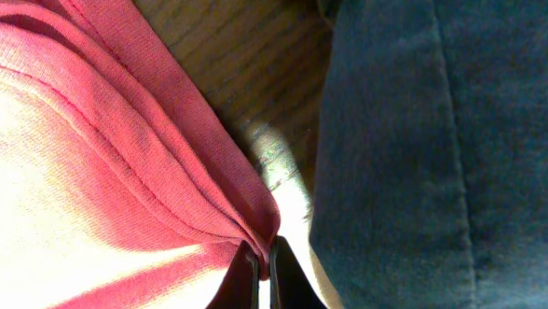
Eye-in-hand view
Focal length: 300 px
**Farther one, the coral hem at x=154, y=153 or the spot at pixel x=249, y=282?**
the coral hem at x=154, y=153

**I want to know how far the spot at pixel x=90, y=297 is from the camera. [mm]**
111 mm

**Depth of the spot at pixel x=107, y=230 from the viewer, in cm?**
9.9 cm

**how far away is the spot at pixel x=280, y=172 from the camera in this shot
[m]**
0.102 m

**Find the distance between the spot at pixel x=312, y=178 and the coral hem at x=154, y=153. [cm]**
5.2 cm

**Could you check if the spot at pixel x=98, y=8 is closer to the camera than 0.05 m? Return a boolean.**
false

